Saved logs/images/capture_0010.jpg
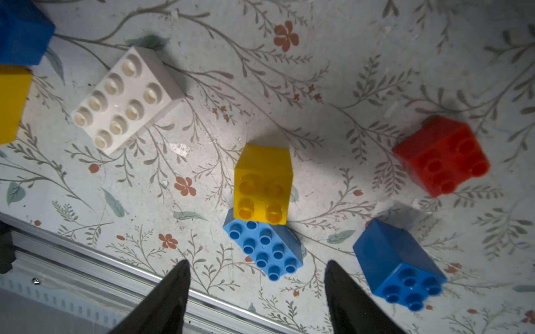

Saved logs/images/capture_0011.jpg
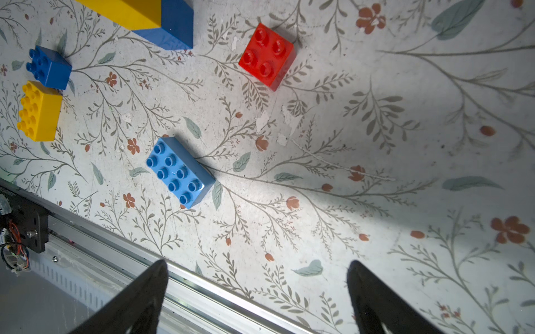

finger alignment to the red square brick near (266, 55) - Right: 0.4cm, then up: 9.2cm.
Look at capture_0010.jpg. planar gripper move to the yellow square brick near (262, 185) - Right: 0.1cm, then up: 3.3cm.
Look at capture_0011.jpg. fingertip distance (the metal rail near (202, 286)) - 15.5cm.
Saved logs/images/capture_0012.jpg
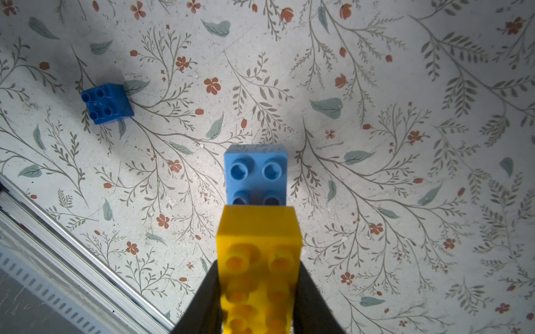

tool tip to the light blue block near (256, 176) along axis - 1.5cm.
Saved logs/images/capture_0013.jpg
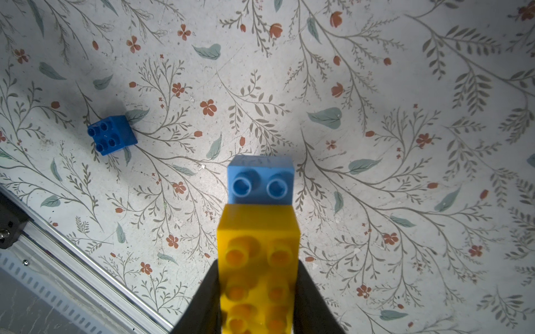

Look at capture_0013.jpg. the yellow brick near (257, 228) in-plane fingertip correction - Left: 0.1cm, then up: 3.3cm.
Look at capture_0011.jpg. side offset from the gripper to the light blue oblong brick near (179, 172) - Left: 7.6cm.
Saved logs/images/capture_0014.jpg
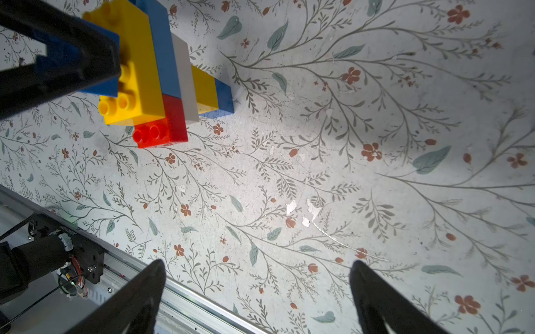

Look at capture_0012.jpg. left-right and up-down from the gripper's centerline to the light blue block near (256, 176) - Left: 0.2cm, then up: 4.3cm.
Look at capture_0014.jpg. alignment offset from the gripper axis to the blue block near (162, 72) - Left: 6.9cm, then up: 8.2cm.
